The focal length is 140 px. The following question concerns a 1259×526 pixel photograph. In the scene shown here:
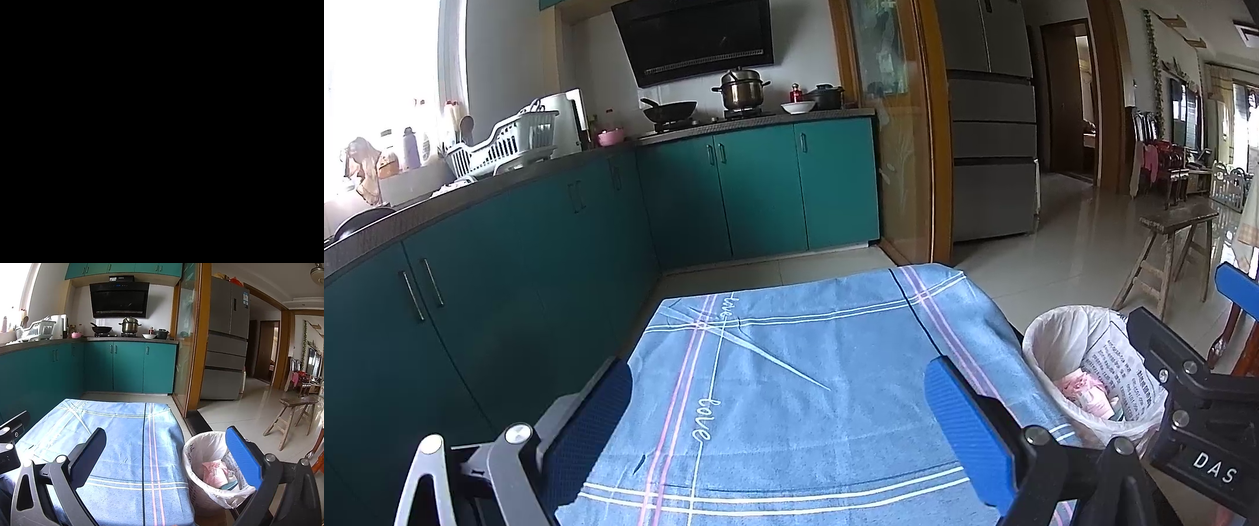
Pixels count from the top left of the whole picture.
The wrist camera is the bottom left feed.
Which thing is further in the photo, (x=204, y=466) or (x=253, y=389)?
(x=253, y=389)

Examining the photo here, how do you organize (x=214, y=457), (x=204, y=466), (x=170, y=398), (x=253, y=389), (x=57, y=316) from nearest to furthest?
(x=204, y=466)
(x=214, y=457)
(x=57, y=316)
(x=170, y=398)
(x=253, y=389)

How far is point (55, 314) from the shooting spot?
1430 millimetres

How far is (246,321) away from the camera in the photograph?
164.4 cm

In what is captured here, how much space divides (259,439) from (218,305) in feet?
5.604

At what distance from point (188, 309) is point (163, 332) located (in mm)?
535

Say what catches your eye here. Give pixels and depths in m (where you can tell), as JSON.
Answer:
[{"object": "blue checked cloth", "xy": [122, 457], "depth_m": 0.337}, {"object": "grey fridge", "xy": [227, 341], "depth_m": 1.724}, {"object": "wooden stool", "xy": [299, 401]}, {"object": "white liner", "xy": [200, 449], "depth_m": 0.474}]

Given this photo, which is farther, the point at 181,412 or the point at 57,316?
the point at 181,412

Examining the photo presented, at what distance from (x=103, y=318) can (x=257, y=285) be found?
334.3 cm

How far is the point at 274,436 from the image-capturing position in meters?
1.161

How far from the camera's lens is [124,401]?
1778 mm

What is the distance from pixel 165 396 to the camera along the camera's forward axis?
208.6 centimetres

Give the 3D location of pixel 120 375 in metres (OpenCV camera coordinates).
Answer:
(-0.568, -0.253, 1.886)

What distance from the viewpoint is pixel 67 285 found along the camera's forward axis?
133.4cm

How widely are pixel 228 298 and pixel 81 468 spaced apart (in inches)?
87.21

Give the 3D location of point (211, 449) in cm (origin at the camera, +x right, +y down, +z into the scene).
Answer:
(18.7, 21.2, 49.3)

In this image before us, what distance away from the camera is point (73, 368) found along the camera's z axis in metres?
1.413

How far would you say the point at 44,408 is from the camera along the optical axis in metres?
0.886
